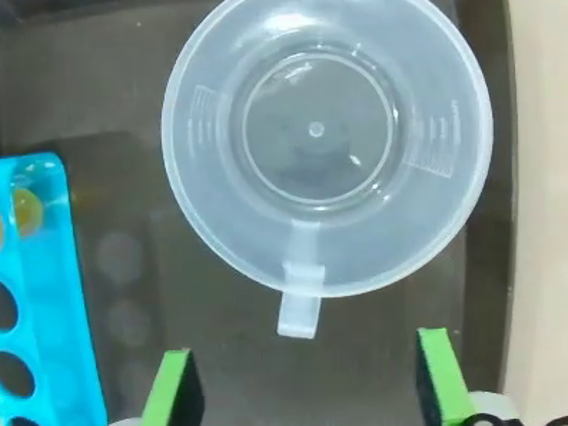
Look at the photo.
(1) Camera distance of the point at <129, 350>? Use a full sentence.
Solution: The camera sees the point at <129, 350> at a depth of 28.4 cm.
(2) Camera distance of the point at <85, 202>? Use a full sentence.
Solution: The camera sees the point at <85, 202> at a depth of 26.8 cm.
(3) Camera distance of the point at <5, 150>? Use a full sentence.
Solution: The camera sees the point at <5, 150> at a depth of 26.3 cm.
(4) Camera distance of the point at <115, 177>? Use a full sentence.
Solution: The camera sees the point at <115, 177> at a depth of 26.5 cm.
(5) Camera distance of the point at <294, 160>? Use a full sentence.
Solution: The camera sees the point at <294, 160> at a depth of 25.7 cm.
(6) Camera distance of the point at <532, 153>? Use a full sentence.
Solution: The camera sees the point at <532, 153> at a depth of 25.9 cm.
